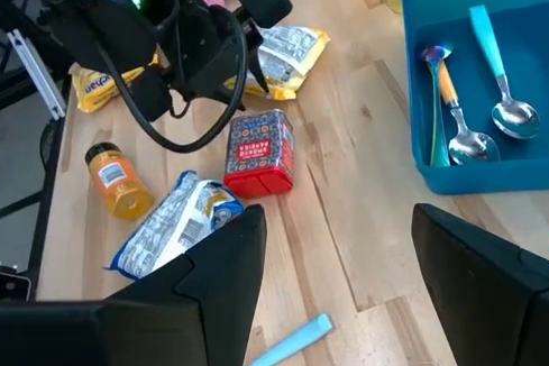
Question: Hey, is the yellow ramen packet near (293,46) within 200 millimetres of your fingertips right now? Write 1 for yes and 0 for no.
Answer: 0

